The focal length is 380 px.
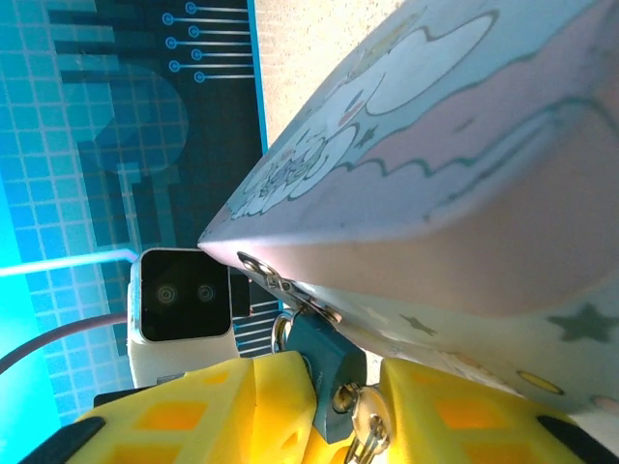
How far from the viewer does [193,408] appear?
0.223 ft

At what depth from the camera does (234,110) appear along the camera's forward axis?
68.1 cm

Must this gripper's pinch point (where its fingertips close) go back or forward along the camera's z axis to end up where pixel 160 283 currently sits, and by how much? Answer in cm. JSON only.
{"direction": "forward", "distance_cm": 7.5}

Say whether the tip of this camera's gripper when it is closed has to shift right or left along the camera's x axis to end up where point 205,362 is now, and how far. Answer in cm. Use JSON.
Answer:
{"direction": "left", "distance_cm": 5.0}

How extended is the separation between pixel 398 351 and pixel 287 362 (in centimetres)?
2.8

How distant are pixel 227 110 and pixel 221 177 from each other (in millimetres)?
119

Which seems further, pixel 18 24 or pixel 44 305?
pixel 44 305

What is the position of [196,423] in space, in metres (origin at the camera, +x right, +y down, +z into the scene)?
(-0.019, 0.031, 0.062)

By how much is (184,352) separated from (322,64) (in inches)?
12.55

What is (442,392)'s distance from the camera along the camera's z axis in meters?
0.071

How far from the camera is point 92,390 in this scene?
0.673 m

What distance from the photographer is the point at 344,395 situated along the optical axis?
9.4 cm

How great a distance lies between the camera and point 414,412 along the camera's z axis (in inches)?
2.56

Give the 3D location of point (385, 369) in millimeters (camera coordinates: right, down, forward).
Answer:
(17, 30, 86)

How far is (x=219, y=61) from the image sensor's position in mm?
658

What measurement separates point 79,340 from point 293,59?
0.583 metres

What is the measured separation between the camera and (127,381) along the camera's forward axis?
0.692 m

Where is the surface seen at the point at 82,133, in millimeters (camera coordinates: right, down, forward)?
(-366, -164, 602)

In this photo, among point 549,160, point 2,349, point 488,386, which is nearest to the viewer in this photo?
point 549,160

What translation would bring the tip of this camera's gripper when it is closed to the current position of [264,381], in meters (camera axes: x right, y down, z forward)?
(-0.013, 0.002, 0.002)

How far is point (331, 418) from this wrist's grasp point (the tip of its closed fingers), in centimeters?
1.1

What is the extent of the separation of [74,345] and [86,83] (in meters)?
0.438

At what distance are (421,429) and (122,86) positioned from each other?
0.696 metres

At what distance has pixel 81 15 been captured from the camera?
57.6 centimetres

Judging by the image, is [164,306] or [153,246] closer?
[164,306]

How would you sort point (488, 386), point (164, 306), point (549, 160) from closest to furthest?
point (549, 160) → point (488, 386) → point (164, 306)

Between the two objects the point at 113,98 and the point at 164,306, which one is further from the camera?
the point at 113,98
